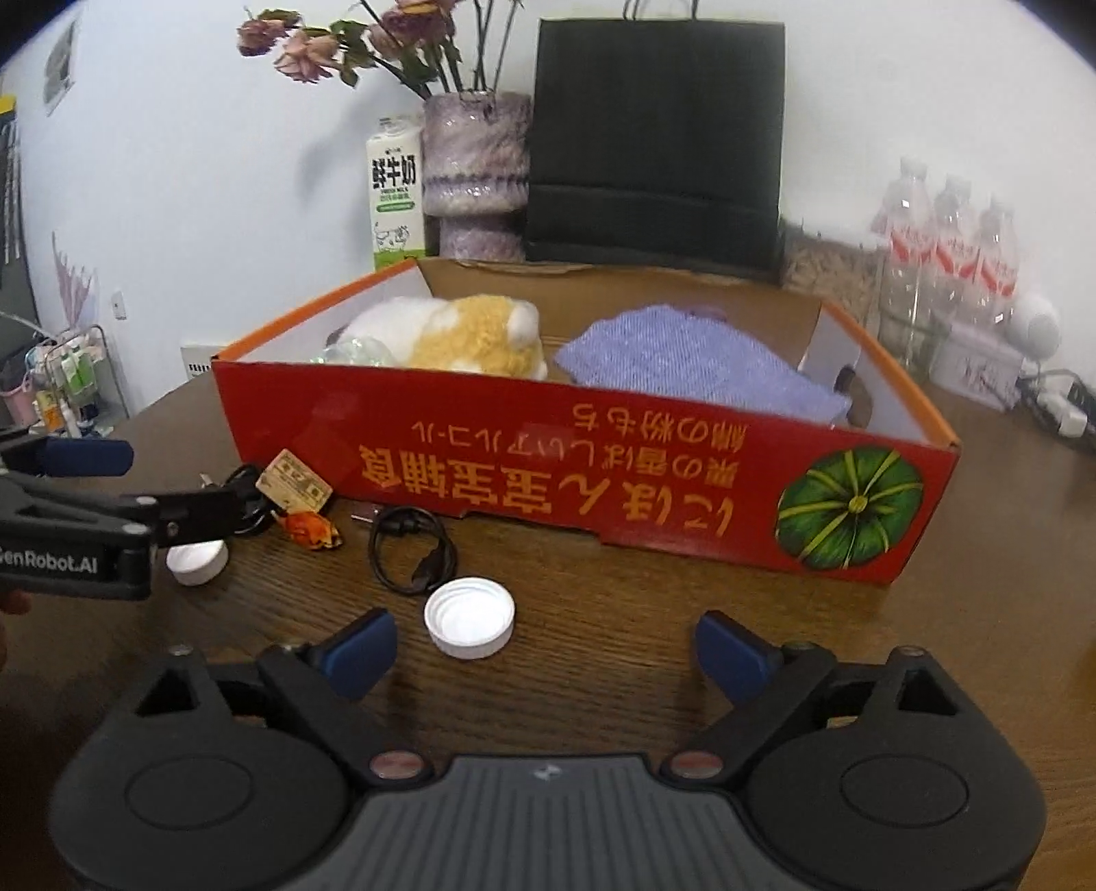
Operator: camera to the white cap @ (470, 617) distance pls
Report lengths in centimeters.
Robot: 16.7
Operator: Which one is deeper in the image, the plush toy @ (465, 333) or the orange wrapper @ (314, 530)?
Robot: plush toy
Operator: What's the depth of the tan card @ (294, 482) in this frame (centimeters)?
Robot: 21.2
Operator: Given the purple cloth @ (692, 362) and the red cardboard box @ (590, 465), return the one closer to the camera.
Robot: red cardboard box
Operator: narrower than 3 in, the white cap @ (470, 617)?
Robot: Yes.
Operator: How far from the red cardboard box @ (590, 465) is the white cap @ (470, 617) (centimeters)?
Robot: 6.9
